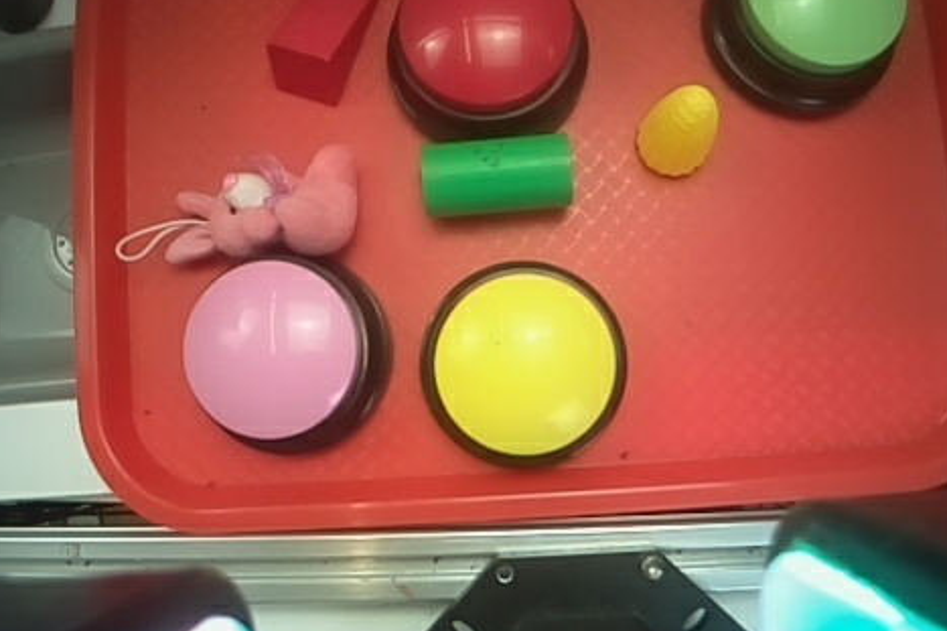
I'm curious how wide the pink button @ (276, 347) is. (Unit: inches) 3
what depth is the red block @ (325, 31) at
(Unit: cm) 27
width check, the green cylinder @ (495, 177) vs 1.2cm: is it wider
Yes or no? yes
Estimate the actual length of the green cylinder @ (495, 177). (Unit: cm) 6
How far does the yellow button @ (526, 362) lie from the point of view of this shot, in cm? 26
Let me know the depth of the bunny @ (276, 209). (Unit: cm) 26
